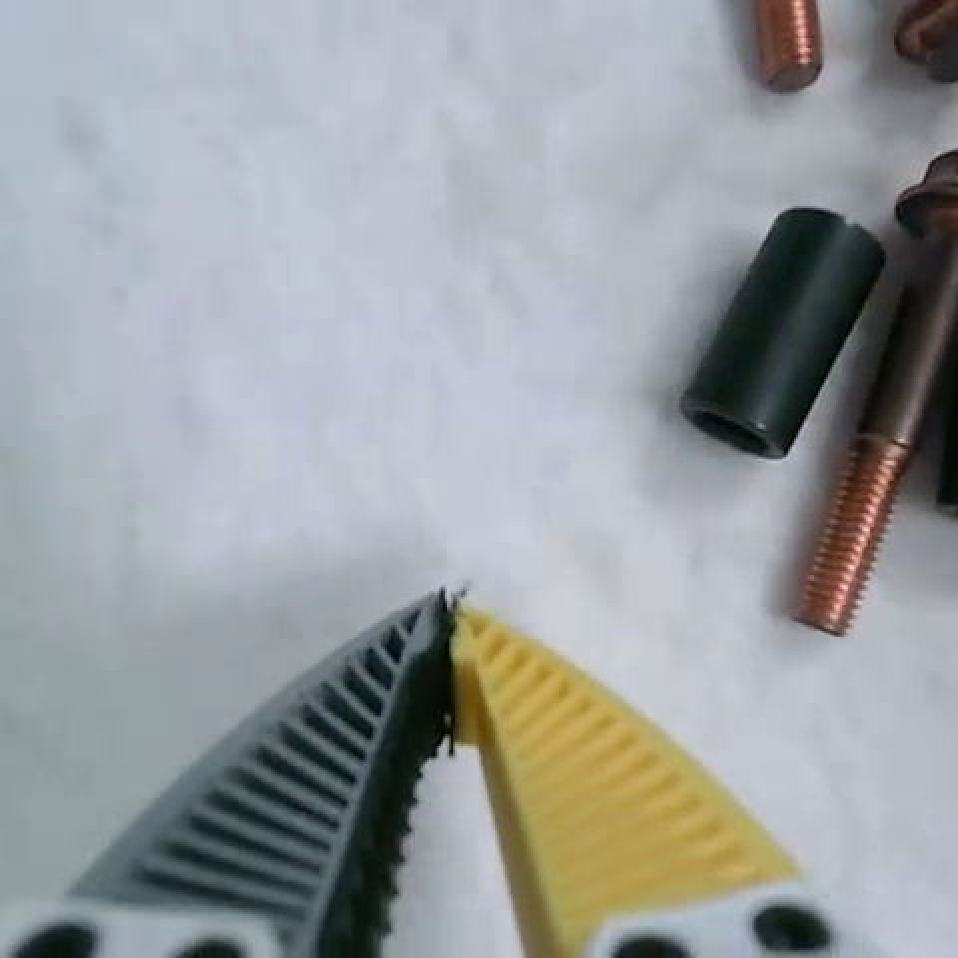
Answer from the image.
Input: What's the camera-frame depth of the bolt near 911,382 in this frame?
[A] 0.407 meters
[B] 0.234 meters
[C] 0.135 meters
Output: [C]
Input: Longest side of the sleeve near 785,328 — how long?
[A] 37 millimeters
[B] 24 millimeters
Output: [A]
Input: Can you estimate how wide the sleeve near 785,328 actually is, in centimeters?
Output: 1.8 centimeters
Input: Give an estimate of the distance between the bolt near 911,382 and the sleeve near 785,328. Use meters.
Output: 0.021 meters
